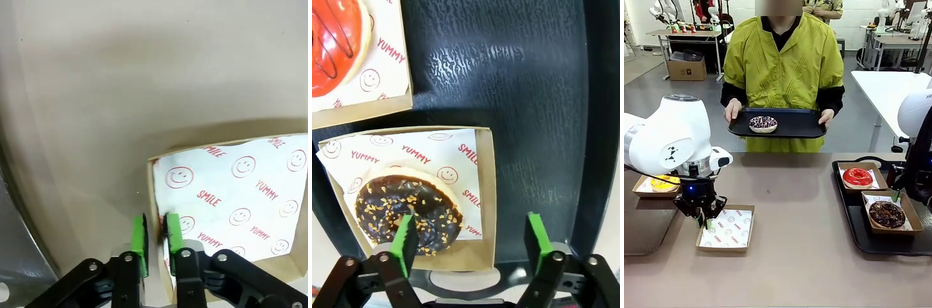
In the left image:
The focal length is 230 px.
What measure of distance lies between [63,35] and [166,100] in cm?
7.5

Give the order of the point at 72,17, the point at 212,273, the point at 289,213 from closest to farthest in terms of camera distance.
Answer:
the point at 212,273 → the point at 72,17 → the point at 289,213

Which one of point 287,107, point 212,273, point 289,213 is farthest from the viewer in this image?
point 289,213

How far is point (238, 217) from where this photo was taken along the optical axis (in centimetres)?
16.1

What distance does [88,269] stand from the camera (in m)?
0.09

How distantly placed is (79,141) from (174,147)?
62 mm

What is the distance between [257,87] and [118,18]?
0.307ft

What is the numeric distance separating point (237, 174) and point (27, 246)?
188 mm

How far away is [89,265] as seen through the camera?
0.314 ft

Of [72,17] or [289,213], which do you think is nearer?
[72,17]

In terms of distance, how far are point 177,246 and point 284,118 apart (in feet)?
0.36

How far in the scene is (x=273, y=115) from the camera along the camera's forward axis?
0.14m

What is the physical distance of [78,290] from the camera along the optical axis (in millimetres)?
82

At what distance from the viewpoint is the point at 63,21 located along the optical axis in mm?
116

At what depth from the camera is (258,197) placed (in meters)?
0.15

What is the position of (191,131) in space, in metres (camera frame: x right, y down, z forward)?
(0.023, -0.014, 0.143)

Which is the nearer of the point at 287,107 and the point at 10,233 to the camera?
the point at 287,107

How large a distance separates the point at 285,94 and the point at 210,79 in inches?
2.10

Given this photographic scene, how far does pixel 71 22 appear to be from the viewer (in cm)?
11.6

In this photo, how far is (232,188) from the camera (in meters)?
0.15

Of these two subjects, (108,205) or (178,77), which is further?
(108,205)

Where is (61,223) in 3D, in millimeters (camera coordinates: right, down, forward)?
(-74, 55, 170)

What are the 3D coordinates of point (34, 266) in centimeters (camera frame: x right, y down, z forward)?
(-11.8, 11.1, 19.0)
